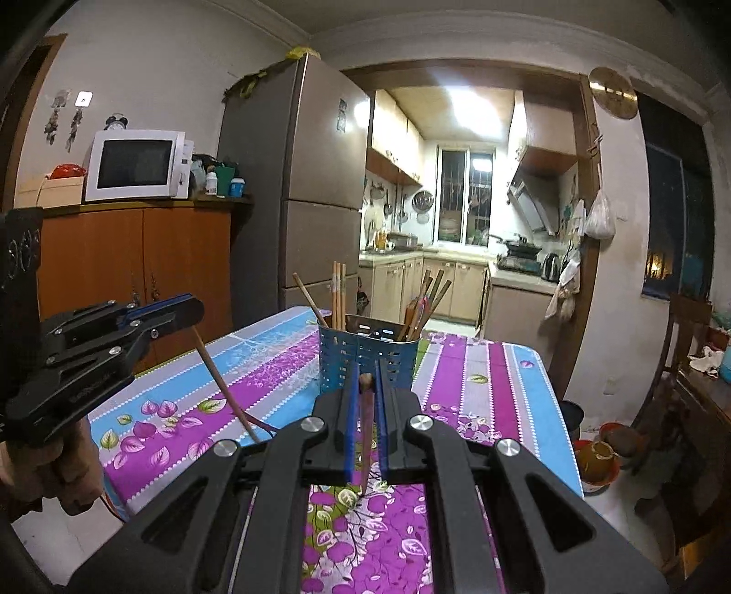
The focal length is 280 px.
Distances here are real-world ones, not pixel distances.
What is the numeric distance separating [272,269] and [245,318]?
31.5 centimetres

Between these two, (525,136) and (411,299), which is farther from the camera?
(411,299)

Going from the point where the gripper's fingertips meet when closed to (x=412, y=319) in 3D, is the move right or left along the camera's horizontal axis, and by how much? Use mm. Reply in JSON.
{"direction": "right", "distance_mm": 65}

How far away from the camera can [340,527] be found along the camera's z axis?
8.50 inches

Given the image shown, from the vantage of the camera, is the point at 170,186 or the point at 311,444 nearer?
the point at 311,444

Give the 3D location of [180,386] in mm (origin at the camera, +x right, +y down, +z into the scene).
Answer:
(-342, 154, 416)

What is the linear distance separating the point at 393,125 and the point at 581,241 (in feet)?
6.363

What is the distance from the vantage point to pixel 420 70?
125.9cm

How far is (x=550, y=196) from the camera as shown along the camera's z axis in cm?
181.4

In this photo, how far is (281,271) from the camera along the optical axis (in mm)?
1069

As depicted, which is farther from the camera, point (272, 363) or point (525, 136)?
point (525, 136)

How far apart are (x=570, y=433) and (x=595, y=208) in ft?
3.817

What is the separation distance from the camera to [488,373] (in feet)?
1.823

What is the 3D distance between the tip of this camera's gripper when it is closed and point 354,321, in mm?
319

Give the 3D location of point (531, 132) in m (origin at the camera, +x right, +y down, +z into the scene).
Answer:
(1.031, -1.069, 1.296)

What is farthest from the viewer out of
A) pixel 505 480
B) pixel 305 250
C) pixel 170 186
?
pixel 305 250

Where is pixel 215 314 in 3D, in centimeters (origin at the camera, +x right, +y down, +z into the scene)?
(-63.2, 5.0, 105.1)

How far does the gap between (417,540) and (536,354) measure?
2.009 feet

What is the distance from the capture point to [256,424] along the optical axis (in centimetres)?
36.3

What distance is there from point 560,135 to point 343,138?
4.443ft

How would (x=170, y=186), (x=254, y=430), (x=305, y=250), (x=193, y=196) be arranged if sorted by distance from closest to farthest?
(x=254, y=430) < (x=170, y=186) < (x=193, y=196) < (x=305, y=250)

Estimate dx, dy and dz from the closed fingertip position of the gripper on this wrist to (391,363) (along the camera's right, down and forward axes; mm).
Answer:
(31, 42, 231)

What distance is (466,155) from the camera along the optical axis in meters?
3.207

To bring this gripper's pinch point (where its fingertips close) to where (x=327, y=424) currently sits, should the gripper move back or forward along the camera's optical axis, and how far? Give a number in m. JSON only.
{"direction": "back", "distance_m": 0.051}

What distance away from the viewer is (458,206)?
3.441 meters

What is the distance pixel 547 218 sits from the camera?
1850 millimetres

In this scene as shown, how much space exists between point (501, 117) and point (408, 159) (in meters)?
1.126
